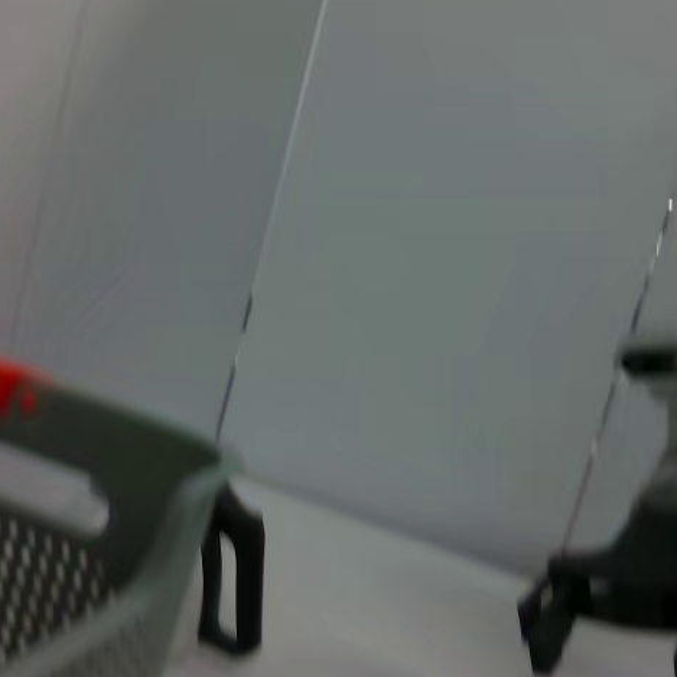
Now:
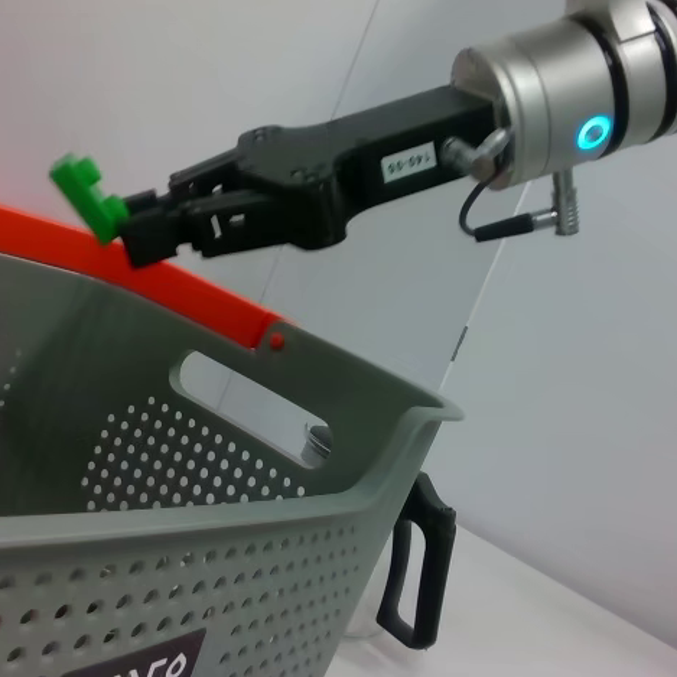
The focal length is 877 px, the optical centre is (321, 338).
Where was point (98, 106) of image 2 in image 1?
out of view
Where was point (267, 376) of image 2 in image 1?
[23, 437]
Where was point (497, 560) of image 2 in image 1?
[316, 517]
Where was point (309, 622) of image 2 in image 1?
out of view
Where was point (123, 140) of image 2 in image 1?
out of view
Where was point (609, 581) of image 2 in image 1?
[422, 513]
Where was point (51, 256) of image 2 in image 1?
out of view
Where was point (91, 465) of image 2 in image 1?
out of view
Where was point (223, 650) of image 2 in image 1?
out of view
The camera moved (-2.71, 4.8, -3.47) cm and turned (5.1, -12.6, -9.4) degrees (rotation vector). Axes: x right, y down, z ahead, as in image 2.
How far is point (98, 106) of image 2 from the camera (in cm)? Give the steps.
Same point in image 1: out of view, so can't triangulate
Depth by eye: about 49.6 cm
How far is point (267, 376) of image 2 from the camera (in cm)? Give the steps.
Same point in image 1: (23, 437)
Lens distortion: small
Without the rotation = (23, 437) rotated by (-5.1, 12.6, 9.4) degrees = (206, 477)
Disparity in y = 477 - 376 = 101 px
Pixels from centre = 477 - 338 = 139 px
Depth = (focal length * move down - pixels from centre * move ahead) / disparity = (877 * 4.8 - 139 * (-3.47)) / 101 = (4209.6 - (-482.33)) / 101 = 4691.93 / 101 = 46.5 cm
